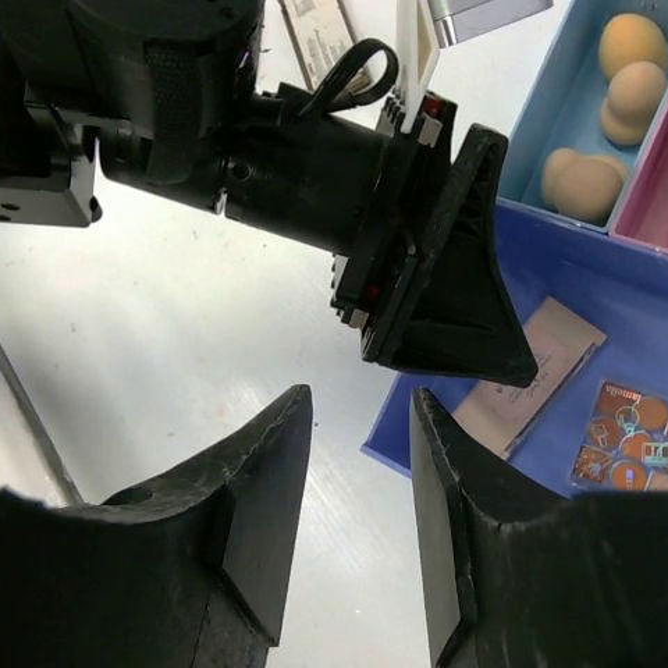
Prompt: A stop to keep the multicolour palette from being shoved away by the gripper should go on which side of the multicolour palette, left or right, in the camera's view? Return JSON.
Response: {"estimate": "right"}

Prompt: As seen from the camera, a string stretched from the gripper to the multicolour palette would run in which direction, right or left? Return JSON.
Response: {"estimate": "right"}

